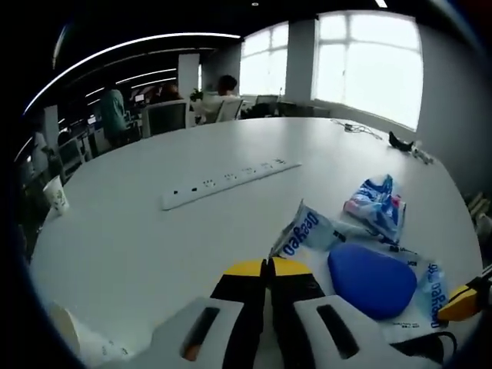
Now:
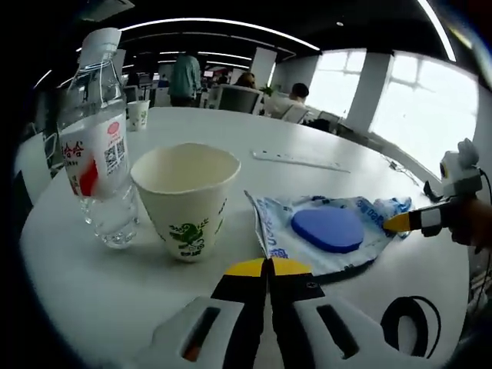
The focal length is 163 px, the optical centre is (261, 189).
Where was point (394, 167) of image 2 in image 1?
[350, 129]
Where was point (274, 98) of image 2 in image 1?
[204, 100]
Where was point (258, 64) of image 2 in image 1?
[184, 71]
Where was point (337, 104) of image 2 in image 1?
[271, 84]
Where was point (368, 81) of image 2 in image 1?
[297, 51]
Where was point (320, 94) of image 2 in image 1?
[252, 80]
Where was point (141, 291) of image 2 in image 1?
out of view
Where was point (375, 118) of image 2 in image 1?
[314, 85]
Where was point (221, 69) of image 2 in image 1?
[151, 88]
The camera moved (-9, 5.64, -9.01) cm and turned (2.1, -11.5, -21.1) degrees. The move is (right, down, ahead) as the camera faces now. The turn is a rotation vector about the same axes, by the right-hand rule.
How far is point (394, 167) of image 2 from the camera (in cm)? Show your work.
Match in image 1: (350, 129)
Lens distortion: too large to triangulate
Depth by eye ≈ 84.3 cm
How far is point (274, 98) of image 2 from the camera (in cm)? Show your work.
Match in image 1: (204, 100)
Lens distortion: too large to triangulate
Depth by eye ≈ 160.0 cm
